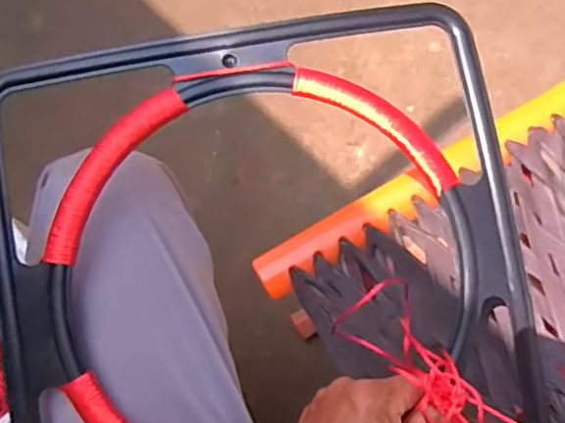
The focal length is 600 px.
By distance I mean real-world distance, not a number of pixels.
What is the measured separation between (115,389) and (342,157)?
523 millimetres

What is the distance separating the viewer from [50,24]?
100.9cm

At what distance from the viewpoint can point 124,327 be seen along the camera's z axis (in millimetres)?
395

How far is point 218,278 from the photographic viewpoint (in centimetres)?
84.0

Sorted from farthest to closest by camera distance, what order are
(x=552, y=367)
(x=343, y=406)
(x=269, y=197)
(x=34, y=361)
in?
1. (x=269, y=197)
2. (x=552, y=367)
3. (x=34, y=361)
4. (x=343, y=406)

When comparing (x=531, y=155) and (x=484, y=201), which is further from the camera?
(x=531, y=155)

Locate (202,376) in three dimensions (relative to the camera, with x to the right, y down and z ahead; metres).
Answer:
(-0.055, 0.115, 0.419)

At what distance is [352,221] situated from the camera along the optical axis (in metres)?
0.471

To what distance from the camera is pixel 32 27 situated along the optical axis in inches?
39.73

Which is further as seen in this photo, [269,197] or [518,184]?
[269,197]

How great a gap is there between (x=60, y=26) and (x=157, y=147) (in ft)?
1.077

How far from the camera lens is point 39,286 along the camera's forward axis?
0.375m

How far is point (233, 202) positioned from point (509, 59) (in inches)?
17.68

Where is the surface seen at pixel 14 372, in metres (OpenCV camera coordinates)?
(-0.158, 0.096, 0.366)

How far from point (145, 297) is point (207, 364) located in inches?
2.59

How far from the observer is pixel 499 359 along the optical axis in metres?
0.437

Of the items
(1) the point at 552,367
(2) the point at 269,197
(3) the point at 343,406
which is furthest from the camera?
(2) the point at 269,197

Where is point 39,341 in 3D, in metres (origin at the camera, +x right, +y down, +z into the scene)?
(-0.146, 0.079, 0.374)

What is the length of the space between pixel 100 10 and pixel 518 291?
2.769 ft

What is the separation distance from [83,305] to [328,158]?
0.517 meters

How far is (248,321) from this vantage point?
2.808 feet

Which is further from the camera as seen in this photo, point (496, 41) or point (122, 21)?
point (122, 21)

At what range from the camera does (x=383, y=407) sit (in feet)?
1.083
